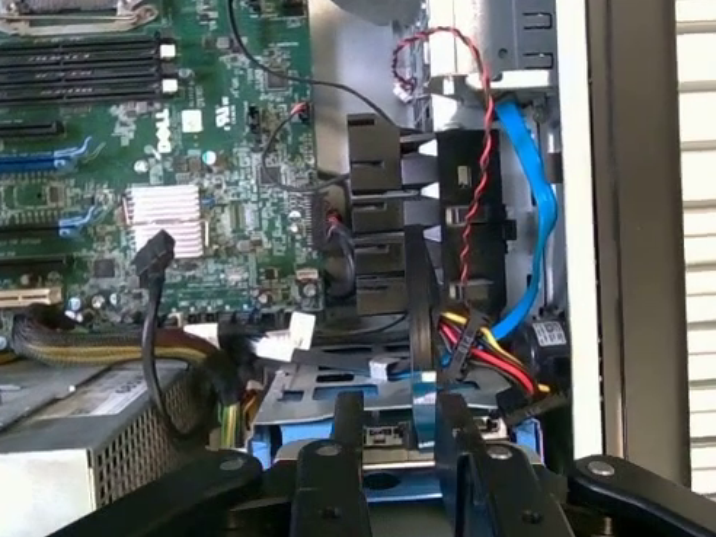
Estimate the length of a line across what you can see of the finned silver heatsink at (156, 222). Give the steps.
True size ≈ 4.4 cm
Edge pixels: (130, 223), (201, 221)
Apparent size = √((201 - 130)² + (223 - 221)²) = 71 px
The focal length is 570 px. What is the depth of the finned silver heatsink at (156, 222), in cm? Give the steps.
Depth = focal length · true size / apparent size = 570 · 4.4 / 71 = 35.3 cm
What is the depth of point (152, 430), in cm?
28.0
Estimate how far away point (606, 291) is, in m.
0.210
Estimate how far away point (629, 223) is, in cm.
20.8
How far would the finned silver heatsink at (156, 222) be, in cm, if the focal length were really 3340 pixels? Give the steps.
Depth = focal length · true size / apparent size = 3340 · 4.4 / 71 = 207.0 cm
